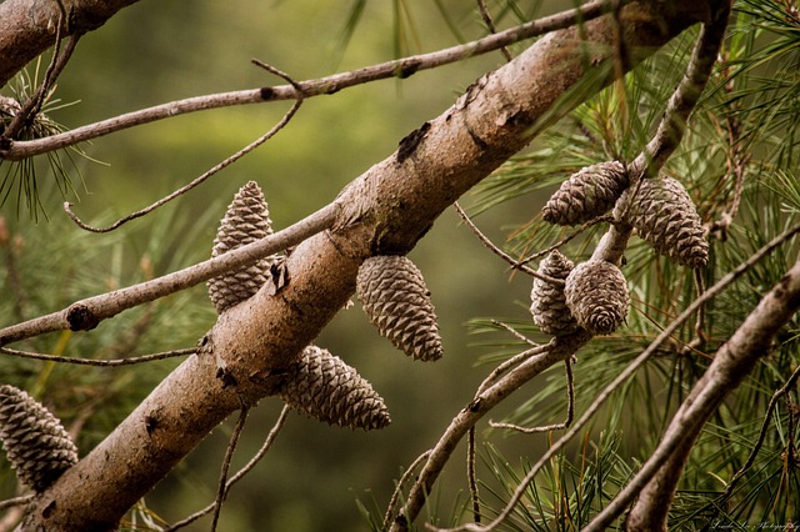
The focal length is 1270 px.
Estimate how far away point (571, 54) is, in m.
0.697
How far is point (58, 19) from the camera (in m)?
0.820
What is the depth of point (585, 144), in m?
1.073
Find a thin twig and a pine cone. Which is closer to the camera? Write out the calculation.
Thin twig: pixel (204, 175), depth ≈ 76.8 cm
Pine cone: pixel (239, 235), depth ≈ 86.3 cm
Compare the depths: 76.8 < 86.3
Closer to the camera: thin twig
